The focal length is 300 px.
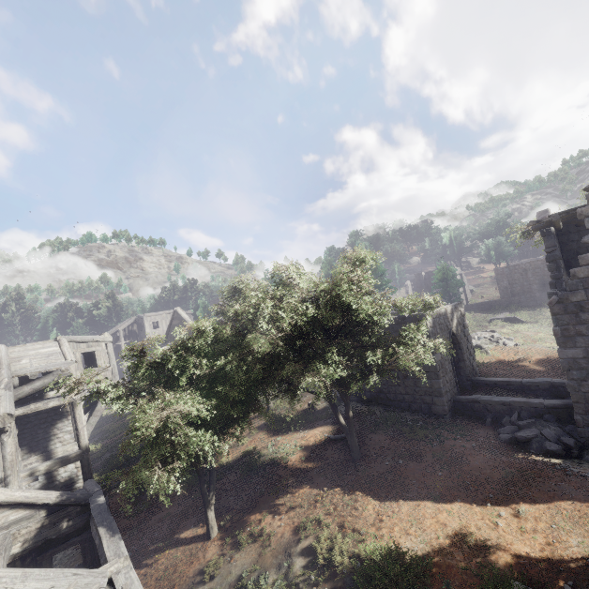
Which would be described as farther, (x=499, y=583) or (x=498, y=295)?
(x=498, y=295)

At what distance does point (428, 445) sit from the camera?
12.1 meters

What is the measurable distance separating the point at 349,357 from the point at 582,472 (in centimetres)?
825

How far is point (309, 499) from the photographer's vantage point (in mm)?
10850

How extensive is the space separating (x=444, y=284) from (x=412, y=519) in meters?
31.6

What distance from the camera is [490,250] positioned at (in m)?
66.0

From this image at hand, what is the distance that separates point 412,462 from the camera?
36.7 feet

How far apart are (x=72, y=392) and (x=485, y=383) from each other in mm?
19398

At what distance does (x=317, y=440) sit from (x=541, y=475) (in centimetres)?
865

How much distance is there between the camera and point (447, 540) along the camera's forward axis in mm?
7819

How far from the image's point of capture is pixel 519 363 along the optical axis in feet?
67.5

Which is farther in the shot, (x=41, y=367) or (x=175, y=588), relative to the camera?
(x=41, y=367)

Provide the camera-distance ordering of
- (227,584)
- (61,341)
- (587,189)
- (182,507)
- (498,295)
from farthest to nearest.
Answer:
(498,295) > (61,341) > (182,507) > (587,189) > (227,584)

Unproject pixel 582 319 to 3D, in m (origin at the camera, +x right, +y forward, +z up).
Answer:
(10.50, 10.85, -0.92)

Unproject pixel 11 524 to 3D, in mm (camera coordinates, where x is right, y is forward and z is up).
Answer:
(-8163, 8718, -6669)

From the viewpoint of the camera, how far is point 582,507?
817 centimetres

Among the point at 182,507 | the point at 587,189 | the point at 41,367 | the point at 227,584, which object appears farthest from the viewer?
the point at 41,367

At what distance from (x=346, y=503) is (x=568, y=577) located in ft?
18.1

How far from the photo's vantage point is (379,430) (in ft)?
45.7

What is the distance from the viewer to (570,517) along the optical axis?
796cm

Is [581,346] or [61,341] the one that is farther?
[61,341]

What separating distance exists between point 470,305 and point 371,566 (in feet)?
145

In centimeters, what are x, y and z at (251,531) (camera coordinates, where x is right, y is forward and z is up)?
(-145, 1027, -813)
